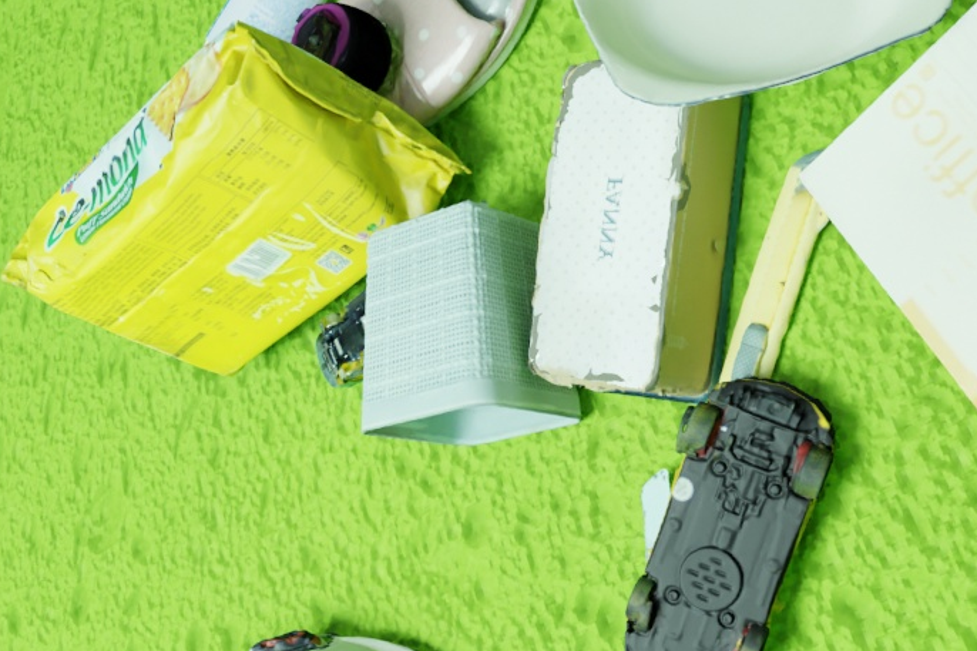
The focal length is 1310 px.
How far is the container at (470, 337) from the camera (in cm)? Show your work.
Endpoints: (470, 202), (470, 444)
Real span ≈ 12.9 cm
Span in the image = 444 - 202 = 242 px
Distance from the camera = focal length * real span / span in the image = 1310 * 12.9 / 242 = 69.8 cm
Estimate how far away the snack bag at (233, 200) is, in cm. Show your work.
Endpoints: (114, 334), (361, 87)
Real span ≈ 20.0 cm
Span in the image = sqrt((361 - 114)^2 + (334 - 87)^2) = 349 px
Distance from the camera = focal length * real span / span in the image = 1310 * 20.0 / 349 = 75.1 cm
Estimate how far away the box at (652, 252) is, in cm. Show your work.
Endpoints: (601, 64), (557, 385)
Real span ≈ 16.4 cm
Span in the image = sqrt((601 - 557)^2 + (385 - 64)^2) = 324 px
Distance from the camera = focal length * real span / span in the image = 1310 * 16.4 / 324 = 66.3 cm
